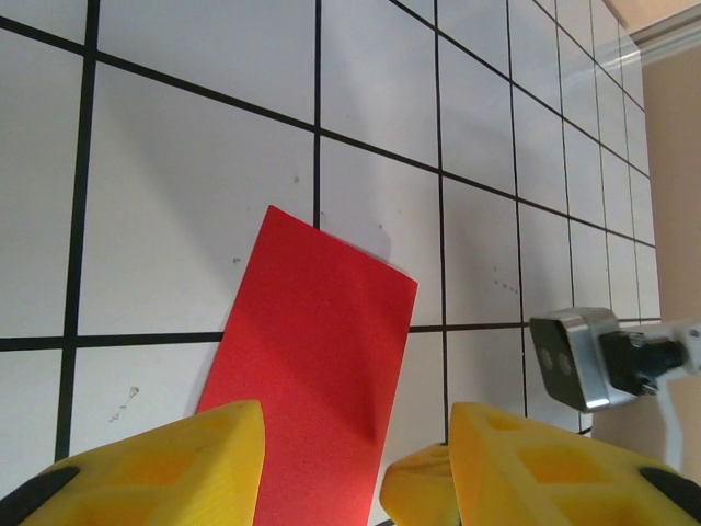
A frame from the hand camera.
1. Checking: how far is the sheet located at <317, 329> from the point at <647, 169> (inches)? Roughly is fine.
25 in
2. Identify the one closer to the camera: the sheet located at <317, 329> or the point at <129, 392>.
the point at <129, 392>
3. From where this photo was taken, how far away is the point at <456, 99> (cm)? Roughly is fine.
30 cm
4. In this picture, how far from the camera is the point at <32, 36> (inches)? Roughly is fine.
5 in
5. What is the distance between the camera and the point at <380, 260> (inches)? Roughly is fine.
9 in
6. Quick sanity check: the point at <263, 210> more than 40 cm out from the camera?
no
